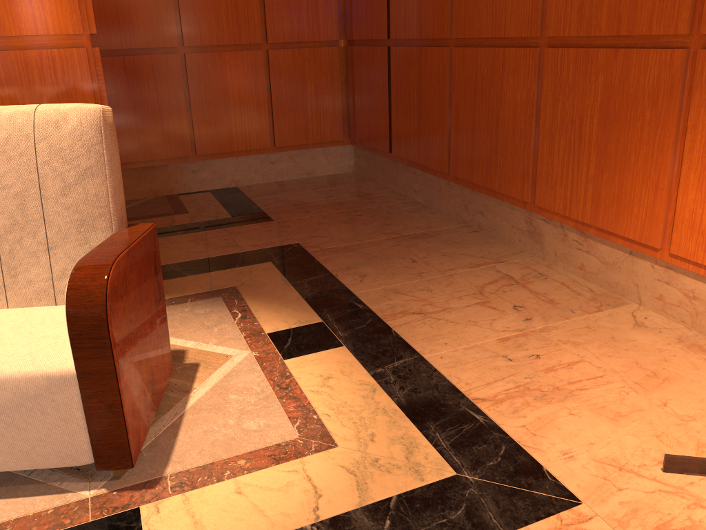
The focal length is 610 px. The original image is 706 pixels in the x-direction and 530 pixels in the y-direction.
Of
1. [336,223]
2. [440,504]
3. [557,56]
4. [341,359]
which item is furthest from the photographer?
[336,223]

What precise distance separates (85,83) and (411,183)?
8.23 ft

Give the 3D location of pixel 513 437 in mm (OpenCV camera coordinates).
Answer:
(470, 576, 1792)

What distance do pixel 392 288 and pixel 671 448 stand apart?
140 centimetres

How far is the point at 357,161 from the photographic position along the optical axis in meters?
5.22

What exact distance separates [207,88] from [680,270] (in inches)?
137

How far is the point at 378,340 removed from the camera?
2384 millimetres

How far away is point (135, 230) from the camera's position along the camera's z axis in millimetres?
1911

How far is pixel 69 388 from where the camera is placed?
157 centimetres

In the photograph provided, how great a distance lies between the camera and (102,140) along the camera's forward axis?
185cm

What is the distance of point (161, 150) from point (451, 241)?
2397 millimetres

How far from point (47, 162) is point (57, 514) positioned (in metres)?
0.98

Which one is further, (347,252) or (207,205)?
(207,205)

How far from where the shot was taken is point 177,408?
1991mm

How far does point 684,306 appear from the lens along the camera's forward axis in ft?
7.87

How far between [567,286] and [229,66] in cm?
304

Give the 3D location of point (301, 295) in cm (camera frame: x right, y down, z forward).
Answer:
(-24, 25, 282)

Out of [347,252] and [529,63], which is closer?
[529,63]

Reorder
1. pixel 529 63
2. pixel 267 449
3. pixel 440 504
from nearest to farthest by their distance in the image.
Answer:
1. pixel 440 504
2. pixel 267 449
3. pixel 529 63

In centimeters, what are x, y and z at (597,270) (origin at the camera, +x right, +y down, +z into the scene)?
(112, 14, 280)

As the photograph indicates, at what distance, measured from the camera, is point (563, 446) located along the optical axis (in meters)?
1.75

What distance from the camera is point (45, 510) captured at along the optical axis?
62.1 inches

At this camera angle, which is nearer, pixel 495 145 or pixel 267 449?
pixel 267 449
